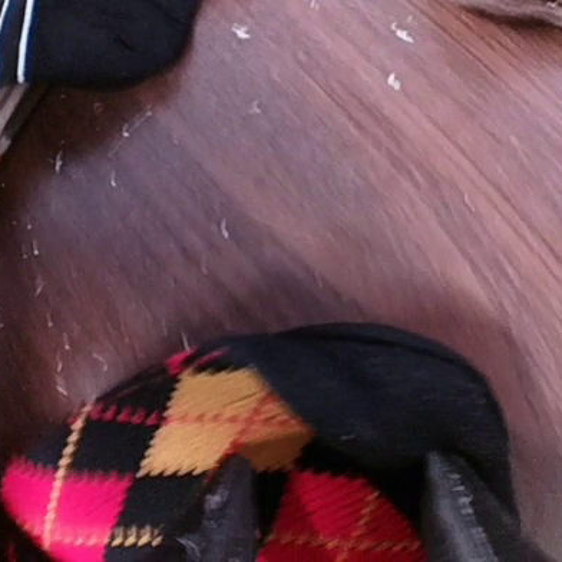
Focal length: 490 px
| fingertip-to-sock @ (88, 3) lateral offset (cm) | 7.7 left |
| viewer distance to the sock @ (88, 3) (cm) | 12.8 |
